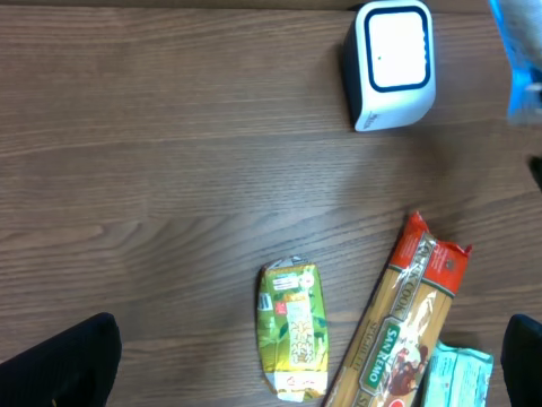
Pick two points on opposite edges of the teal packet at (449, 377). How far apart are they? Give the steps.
Actual span ≈ 6.9 cm
Edges: (429, 373), (488, 386)
Apparent span = √((488 − 429)² + (386 − 373)²) = 60 px
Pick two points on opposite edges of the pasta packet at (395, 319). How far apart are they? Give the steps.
Actual span ≈ 8.0 cm
Edges: (368, 308), (437, 338)
Apparent span = √((437 − 368)² + (338 − 308)²) = 75 px
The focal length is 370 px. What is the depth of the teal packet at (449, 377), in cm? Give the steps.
Depth = focal length × actual span / apparent span = 370 × 6.9 / 60 = 42.5 cm
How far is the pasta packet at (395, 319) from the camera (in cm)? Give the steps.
Depth = focal length × actual span / apparent span = 370 × 8.0 / 75 = 39.5 cm
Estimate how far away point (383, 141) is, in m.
0.46
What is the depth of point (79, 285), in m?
0.38
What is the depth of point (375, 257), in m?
0.43
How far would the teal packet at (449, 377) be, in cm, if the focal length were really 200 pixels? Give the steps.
Depth = focal length × actual span / apparent span = 200 × 6.9 / 60 = 23.0 cm
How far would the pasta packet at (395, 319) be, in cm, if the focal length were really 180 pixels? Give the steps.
Depth = focal length × actual span / apparent span = 180 × 8.0 / 75 = 19.2 cm
